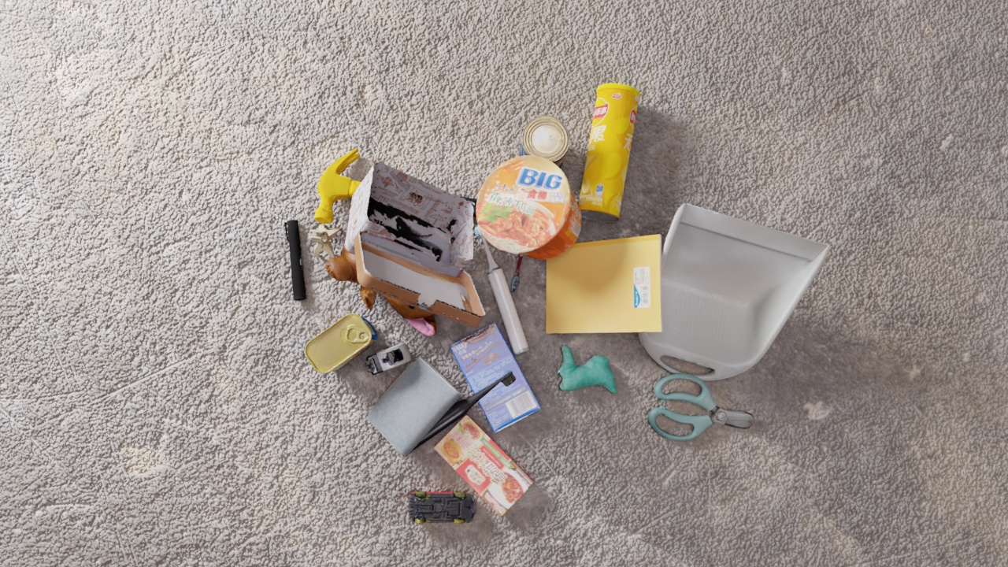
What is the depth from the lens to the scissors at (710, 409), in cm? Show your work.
Edges: (655, 395), (753, 417)
Real size across the line of sight ≈ 16.1 cm
Size in pixels = √((753 − 655)² + (417 − 395)²) = 100 px
Focal length ≈ 720 px
Depth = focal length × real size / size in pixels = 720 × 16.1 / 100 = 115.9 cm
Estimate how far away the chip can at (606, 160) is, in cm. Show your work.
Edges: (619, 83), (597, 220)
Real size across the line of sight ≈ 22.4 cm
Size in pixels = √((619 − 597)² + (220 − 83)²) = 139 px
Depth = focal length × real size / size in pixels = 720 × 22.4 / 139 = 116.0 cm
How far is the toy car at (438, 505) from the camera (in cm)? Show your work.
Edges: (409, 507), (476, 507)
Real size across the line of sight ≈ 10.6 cm
Size in pixels = 476 − 409 = 67 px
Depth = focal length × real size / size in pixels = 720 × 10.6 / 67 = 113.9 cm
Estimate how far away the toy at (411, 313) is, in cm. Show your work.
Edges: (331, 258), (432, 335)
Real size across the line of sight ≈ 19.8 cm
Size in pixels = √((432 − 331)² + (335 − 258)²) = 127 px
Depth = focal length × real size / size in pixels = 720 × 19.8 / 127 = 112.3 cm
